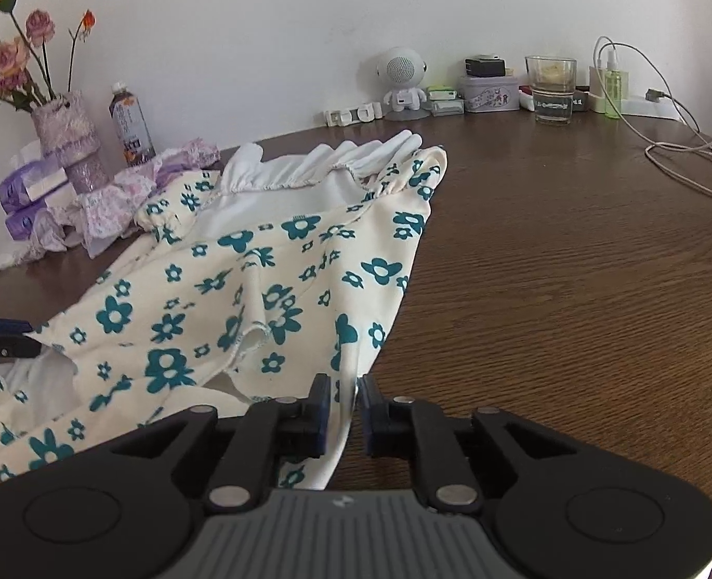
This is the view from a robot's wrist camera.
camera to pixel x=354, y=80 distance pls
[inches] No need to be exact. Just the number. 26
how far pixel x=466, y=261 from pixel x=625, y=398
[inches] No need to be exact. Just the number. 6
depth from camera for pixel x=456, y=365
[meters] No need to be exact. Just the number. 0.20
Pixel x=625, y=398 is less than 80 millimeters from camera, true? No
